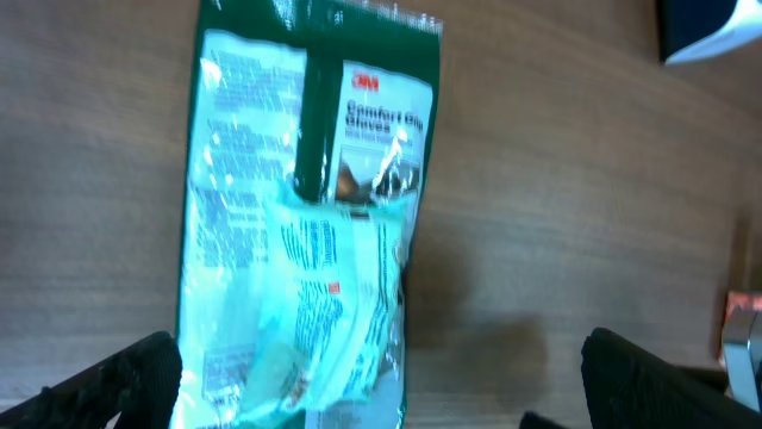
How far is the white barcode scanner @ [705, 28] from the tool's pointing line, up or down, in the wrist camera image?
Options: 7.2 centimetres up | 7.2 centimetres down
7.2 centimetres up
Up or down in my own frame, to aim at the teal packet @ [316, 78]?
Options: down | up
up
How far is the white barcode scanner @ [705, 28] from where the picture was taken?
Options: 14.3 centimetres | 7.1 centimetres | 28.9 centimetres
28.9 centimetres
